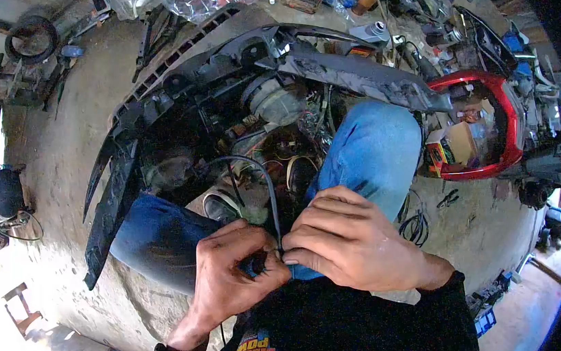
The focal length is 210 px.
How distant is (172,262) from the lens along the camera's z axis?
27.8 cm

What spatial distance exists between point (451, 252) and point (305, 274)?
1100 millimetres

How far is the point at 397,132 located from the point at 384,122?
1.9 cm

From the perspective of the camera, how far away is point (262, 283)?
0.598ft

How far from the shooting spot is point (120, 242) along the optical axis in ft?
0.733

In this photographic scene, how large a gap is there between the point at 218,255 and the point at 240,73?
17.5cm

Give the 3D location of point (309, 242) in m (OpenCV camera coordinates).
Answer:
(0.026, 0.059, 0.180)

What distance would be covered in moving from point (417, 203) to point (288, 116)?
73.8 centimetres

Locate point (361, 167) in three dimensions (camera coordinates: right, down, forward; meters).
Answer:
(0.106, -0.011, 0.262)

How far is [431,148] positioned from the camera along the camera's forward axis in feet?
2.130

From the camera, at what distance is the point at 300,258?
0.196m

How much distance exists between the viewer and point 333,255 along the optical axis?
16.3cm

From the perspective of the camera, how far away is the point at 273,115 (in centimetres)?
22.1

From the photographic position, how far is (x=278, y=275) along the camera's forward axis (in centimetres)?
18.5

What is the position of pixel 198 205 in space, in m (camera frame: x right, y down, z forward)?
(-0.274, 0.100, 0.662)

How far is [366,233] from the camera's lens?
16.3 centimetres
